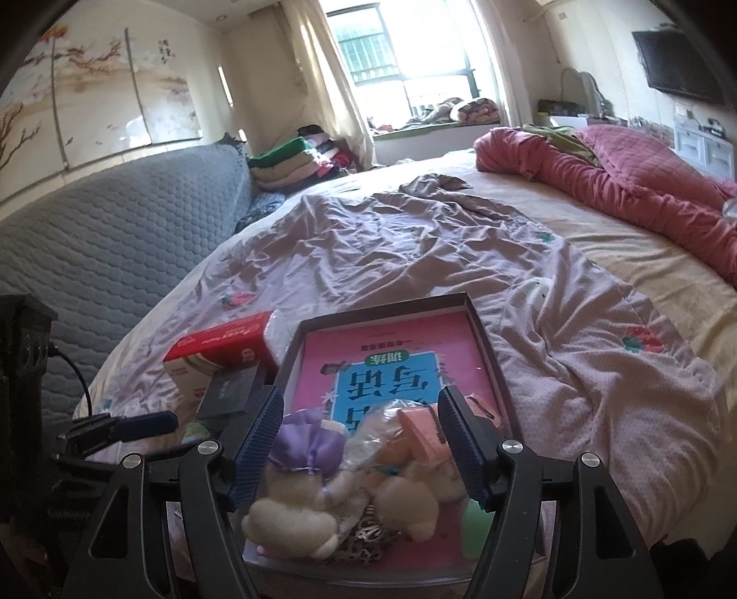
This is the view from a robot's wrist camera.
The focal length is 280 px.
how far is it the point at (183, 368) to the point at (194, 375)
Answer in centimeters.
1.8 centimeters
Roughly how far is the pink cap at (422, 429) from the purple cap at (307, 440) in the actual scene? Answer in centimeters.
7.4 centimeters
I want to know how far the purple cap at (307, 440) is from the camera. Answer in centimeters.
16.7 centimeters
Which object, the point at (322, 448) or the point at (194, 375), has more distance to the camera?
the point at (194, 375)
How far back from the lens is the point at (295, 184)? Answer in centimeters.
176.6 centimeters
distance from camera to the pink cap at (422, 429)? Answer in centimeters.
17.0 centimeters
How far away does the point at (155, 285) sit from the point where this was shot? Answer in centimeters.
79.4 centimeters
